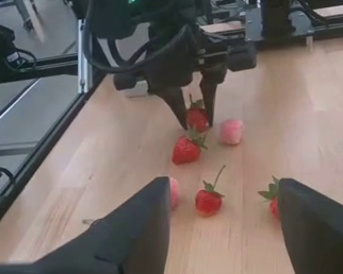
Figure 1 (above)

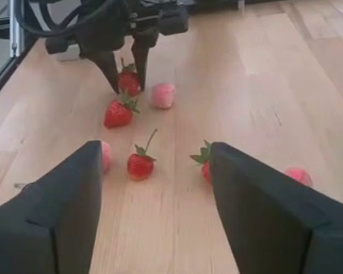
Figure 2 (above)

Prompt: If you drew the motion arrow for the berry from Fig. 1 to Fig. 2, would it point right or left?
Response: Left.

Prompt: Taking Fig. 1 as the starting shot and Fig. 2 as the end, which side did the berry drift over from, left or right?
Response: Right.

